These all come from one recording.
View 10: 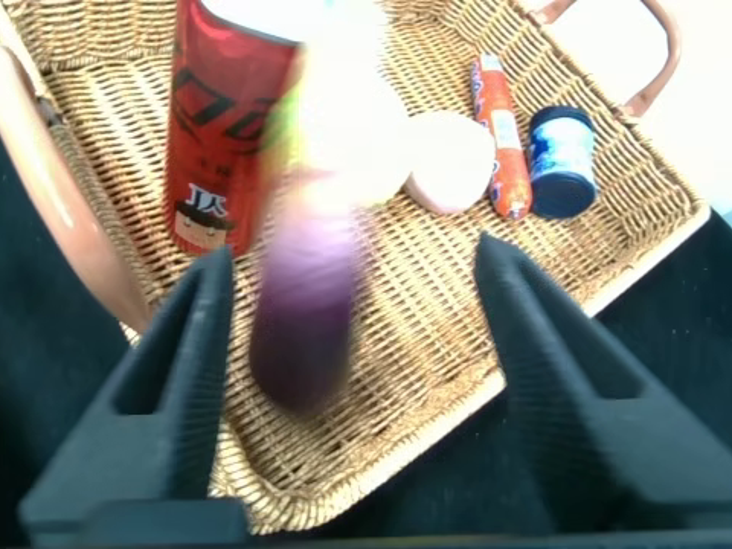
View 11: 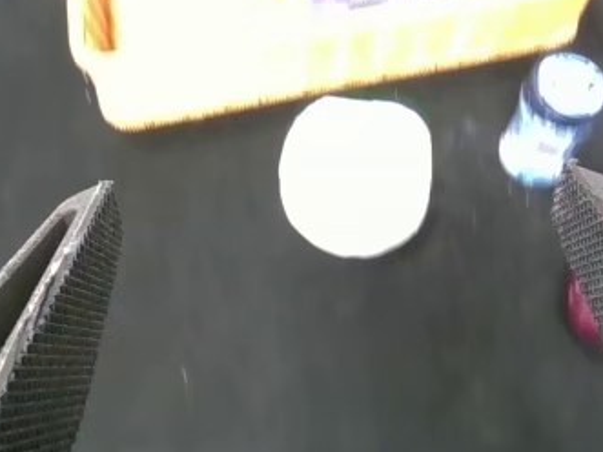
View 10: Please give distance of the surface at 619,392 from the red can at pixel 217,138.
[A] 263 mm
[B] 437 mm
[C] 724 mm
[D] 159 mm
D
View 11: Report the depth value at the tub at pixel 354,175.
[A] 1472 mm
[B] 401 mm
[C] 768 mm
B
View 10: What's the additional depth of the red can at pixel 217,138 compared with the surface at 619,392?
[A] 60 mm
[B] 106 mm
B
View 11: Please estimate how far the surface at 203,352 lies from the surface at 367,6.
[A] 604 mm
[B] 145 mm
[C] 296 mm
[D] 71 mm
C
